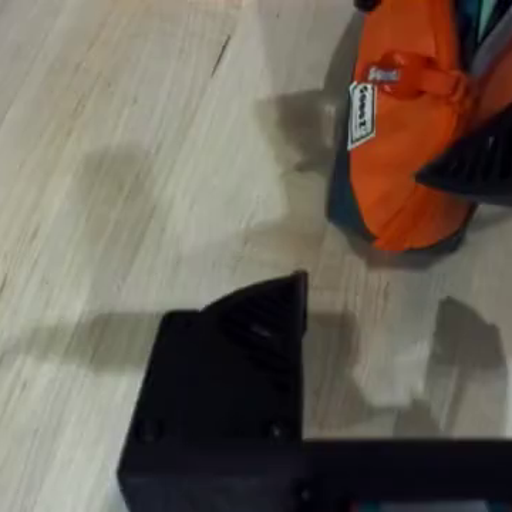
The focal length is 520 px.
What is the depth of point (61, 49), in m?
0.29
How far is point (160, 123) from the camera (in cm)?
29.0
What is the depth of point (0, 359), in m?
0.25
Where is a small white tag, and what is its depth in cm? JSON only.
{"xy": [361, 120], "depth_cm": 26.3}
